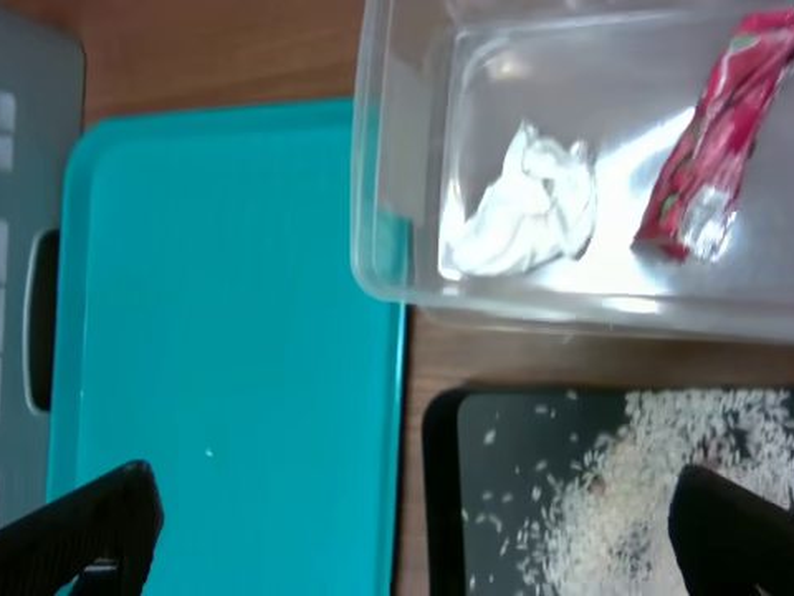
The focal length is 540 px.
Comparing the teal tray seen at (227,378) with the white tissue, the fingertips are nearer to the white tissue.
The lateral shift required before the jaws line up with the red snack wrapper is 147 millimeters right.
The red snack wrapper lies ahead of the gripper tips, along the gripper axis, by 207 millimeters.
